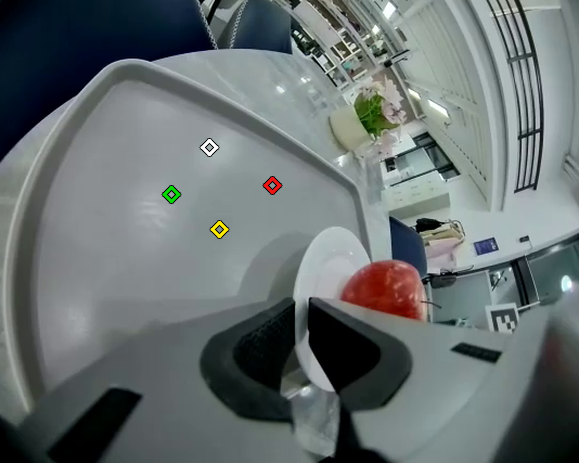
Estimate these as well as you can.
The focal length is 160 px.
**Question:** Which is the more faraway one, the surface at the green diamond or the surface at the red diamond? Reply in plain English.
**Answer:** Of the two, the surface at the green diamond and the surface at the red diamond, the farther is the surface at the red diamond.

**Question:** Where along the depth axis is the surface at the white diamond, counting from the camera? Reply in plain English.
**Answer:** From where the picture was taken, the surface at the white diamond is about 0.123 m away.

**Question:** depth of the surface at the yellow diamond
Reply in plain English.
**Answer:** The distance between the lens and the surface at the yellow diamond is 0.118 m.

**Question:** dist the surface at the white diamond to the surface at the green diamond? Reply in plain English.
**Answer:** Measured in 3D, the distance from the surface at the white diamond to the surface at the green diamond is 0.054 m.

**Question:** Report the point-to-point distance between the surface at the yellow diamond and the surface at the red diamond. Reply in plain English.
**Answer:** The real-world distance between the surface at the yellow diamond and the surface at the red diamond is approximately 0.074 m.

